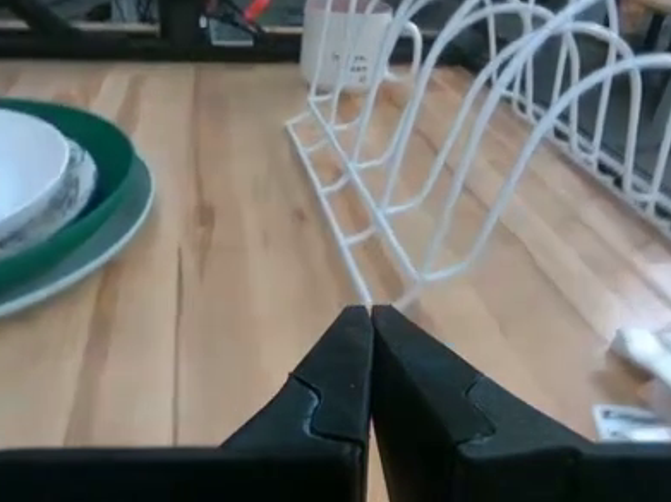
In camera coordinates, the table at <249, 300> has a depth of 31.9 cm.
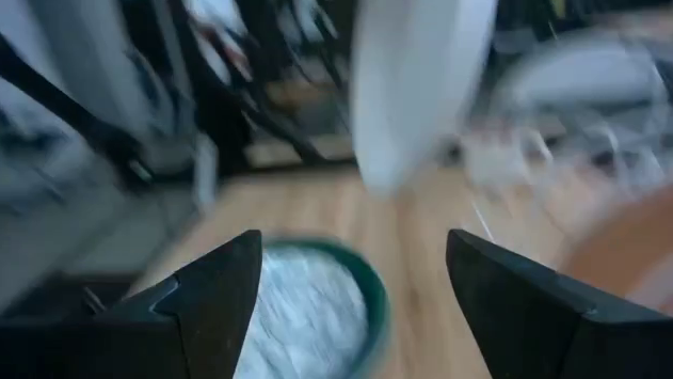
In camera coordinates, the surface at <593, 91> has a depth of 41.0 cm.
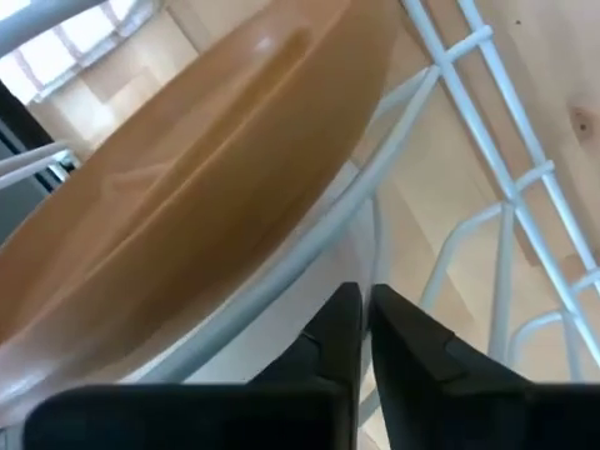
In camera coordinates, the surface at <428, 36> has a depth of 17.8 cm.
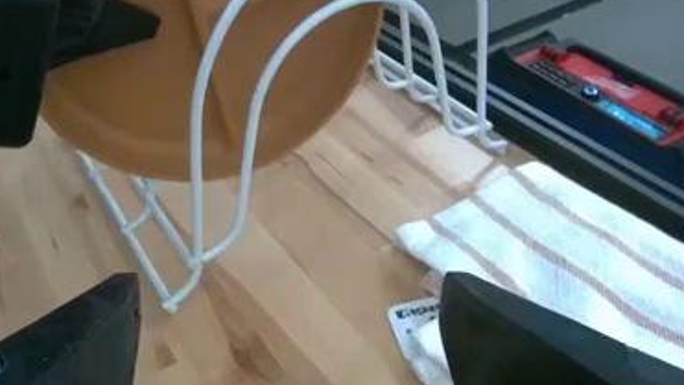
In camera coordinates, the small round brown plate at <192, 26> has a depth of 29.2 cm.
